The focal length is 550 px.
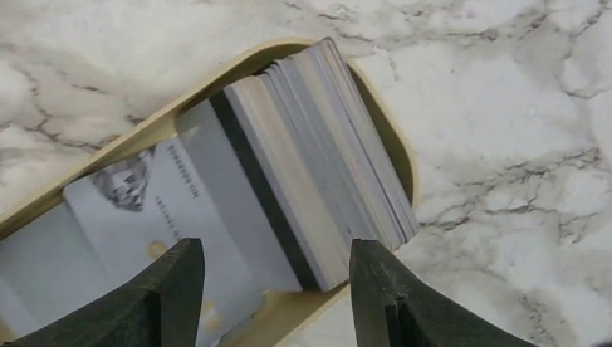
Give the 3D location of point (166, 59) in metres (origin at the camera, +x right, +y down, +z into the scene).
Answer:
(-0.061, -0.050, 0.240)

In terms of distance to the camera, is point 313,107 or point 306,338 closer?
point 313,107

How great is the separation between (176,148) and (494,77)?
0.570 feet

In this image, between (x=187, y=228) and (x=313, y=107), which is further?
(x=187, y=228)

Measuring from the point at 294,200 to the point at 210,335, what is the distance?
7.4cm

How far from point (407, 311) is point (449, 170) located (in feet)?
0.662

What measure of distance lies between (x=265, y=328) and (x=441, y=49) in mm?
166

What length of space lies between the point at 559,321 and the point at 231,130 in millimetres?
222

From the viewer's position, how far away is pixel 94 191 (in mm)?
214

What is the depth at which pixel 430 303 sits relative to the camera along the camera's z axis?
0.319 feet

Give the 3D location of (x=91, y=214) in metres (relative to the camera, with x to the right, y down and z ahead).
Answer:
(-0.084, 0.016, 0.213)

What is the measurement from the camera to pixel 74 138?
0.228 meters

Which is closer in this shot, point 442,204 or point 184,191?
point 184,191

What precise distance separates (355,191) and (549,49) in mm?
173

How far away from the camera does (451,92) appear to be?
11.25 inches

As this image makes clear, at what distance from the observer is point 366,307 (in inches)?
4.90

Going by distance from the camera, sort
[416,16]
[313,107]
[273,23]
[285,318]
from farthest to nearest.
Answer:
1. [416,16]
2. [273,23]
3. [285,318]
4. [313,107]

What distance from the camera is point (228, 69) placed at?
0.205 m

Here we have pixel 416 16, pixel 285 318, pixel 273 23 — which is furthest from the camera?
pixel 416 16

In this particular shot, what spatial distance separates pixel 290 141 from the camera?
0.200 metres

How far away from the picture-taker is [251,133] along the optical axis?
0.197 metres

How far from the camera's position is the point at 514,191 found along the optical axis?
29.7 cm

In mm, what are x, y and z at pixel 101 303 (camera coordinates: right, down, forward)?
(-37, 24, 98)
